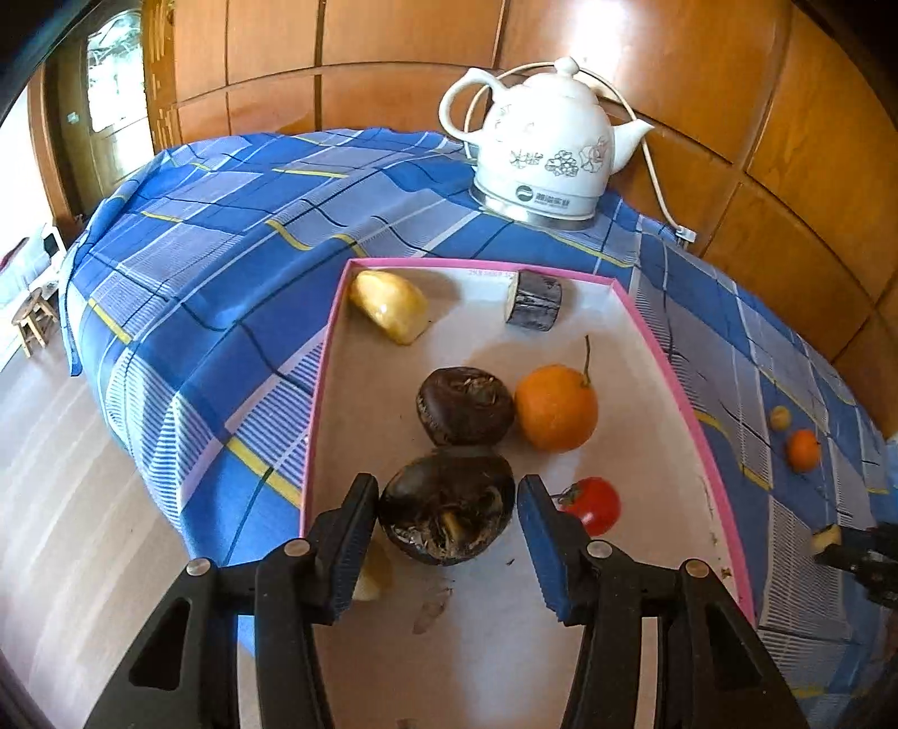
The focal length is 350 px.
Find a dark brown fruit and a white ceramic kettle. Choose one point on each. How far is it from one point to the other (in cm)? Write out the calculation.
Dark brown fruit: at (464, 405), depth ≈ 14.8 cm
White ceramic kettle: at (548, 152), depth ≈ 26.3 cm
Difference across the image ≈ 25.3 cm
Depth difference = 26.3 - 14.8 = 11.5 cm
Total distance = √(difference across the image² + depth difference²) = √(25.3² + 11.5²) = 27.8 cm
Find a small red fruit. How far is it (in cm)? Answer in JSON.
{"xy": [596, 505], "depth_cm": 12.7}
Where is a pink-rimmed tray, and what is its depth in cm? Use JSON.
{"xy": [674, 390], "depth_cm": 16.8}
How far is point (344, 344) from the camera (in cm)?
18.3
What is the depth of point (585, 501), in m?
0.129
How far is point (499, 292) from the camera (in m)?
0.224
